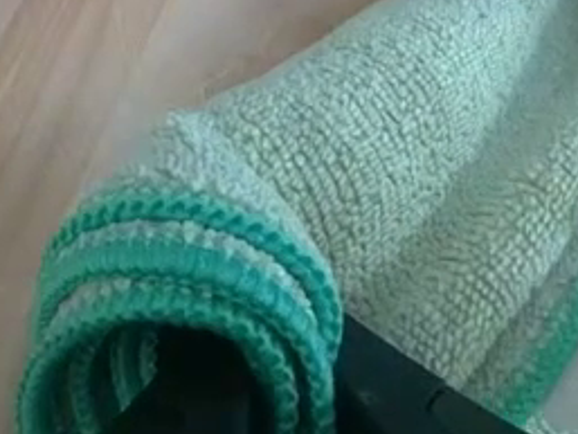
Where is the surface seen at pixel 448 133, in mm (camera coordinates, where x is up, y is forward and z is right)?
(16, 146, 31)

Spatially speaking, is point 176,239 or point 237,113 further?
point 237,113

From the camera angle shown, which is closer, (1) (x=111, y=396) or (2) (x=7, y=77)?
(1) (x=111, y=396)

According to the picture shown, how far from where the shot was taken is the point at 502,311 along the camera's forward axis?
0.138 metres

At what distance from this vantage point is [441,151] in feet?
0.473

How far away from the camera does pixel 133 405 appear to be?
2.72 inches

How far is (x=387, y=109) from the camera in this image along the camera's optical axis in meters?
0.138

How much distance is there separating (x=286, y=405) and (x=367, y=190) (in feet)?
0.196

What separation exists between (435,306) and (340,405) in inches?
2.23

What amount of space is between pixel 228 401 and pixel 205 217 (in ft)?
0.081

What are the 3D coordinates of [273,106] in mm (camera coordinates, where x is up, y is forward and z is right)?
(19, 127, -3)

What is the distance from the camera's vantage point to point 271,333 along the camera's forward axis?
81mm

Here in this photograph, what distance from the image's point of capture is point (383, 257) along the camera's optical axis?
13.4 cm

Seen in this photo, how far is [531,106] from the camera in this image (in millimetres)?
162

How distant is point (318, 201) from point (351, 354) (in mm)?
45

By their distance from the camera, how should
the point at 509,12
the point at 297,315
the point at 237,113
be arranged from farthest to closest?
the point at 509,12, the point at 237,113, the point at 297,315

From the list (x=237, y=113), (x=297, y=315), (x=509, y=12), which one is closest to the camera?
(x=297, y=315)

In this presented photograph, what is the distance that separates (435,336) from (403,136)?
3.7 centimetres

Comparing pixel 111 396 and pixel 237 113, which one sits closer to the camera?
pixel 111 396

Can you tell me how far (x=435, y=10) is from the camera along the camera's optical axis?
0.509 feet

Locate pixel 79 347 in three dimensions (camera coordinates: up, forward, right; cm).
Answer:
(-1.6, 8.8, -2.6)

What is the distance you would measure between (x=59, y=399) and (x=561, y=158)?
0.108 m

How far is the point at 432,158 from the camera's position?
0.468 ft
